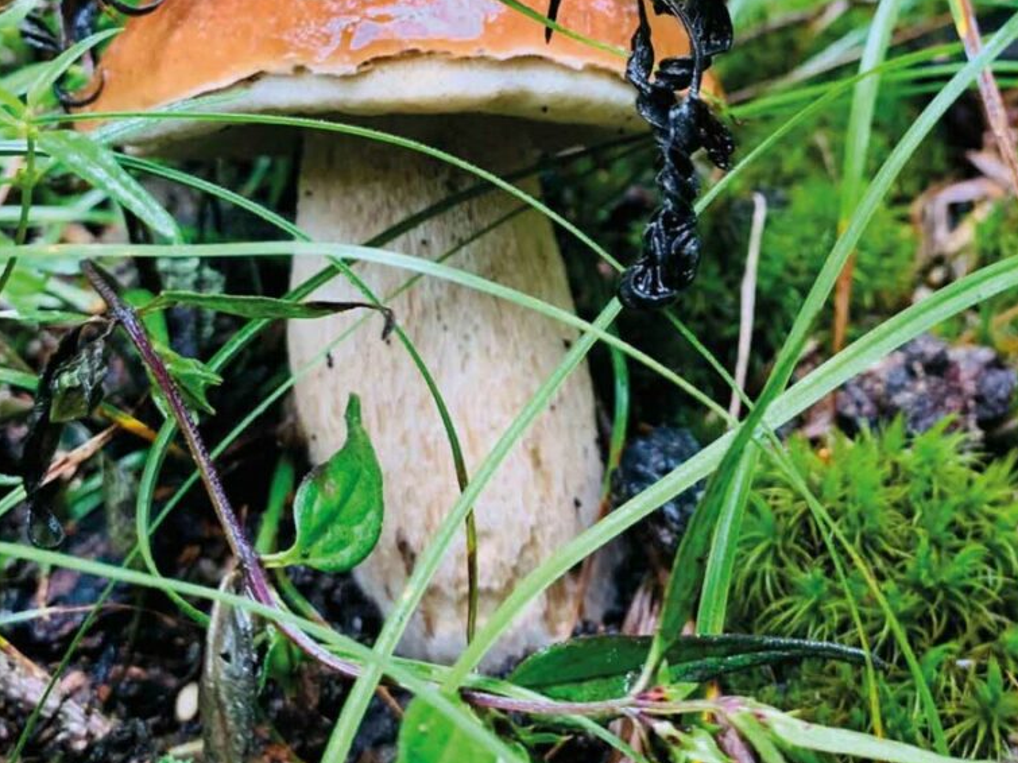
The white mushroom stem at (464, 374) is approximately five centimetres in width.
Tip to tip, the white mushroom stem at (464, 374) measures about ten centimetres.
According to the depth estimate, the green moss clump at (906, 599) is thirty-one centimetres from the camera.
